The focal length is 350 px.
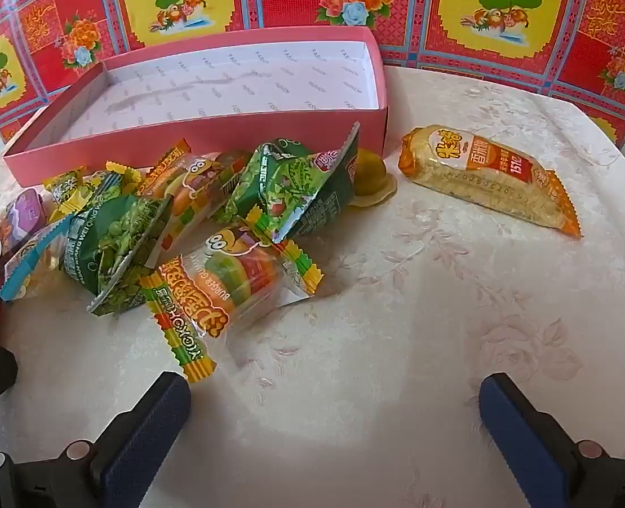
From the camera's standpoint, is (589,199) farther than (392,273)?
Yes

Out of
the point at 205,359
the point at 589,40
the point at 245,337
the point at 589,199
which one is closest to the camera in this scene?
the point at 205,359

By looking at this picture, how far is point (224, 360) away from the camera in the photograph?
0.118m

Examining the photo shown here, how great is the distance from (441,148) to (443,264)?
0.062 meters

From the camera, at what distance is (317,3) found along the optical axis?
246mm

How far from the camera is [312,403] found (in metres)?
0.107

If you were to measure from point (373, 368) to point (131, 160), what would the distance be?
0.179m

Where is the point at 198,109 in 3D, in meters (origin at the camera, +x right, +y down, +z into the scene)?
(-0.086, -0.107, 0.232)

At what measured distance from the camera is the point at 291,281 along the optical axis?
12.1cm

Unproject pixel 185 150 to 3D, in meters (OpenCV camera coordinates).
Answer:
(-0.066, -0.054, 0.165)

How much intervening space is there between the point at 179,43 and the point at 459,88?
0.263 meters

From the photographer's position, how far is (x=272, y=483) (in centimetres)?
9.1

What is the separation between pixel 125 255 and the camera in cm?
11.9

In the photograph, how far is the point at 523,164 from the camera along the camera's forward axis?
5.86 inches

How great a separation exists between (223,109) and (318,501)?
0.238 m

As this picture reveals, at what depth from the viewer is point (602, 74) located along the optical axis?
8.93 inches

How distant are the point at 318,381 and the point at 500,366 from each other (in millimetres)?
68

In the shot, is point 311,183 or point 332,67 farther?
point 332,67

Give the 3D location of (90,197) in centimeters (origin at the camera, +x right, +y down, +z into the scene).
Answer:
(-11.8, -3.2, 15.4)

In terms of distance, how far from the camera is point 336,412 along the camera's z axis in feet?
0.344

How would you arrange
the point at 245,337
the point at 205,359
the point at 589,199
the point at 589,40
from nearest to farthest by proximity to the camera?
the point at 205,359
the point at 245,337
the point at 589,199
the point at 589,40

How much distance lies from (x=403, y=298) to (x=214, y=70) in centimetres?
27.0

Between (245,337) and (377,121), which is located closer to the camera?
(245,337)
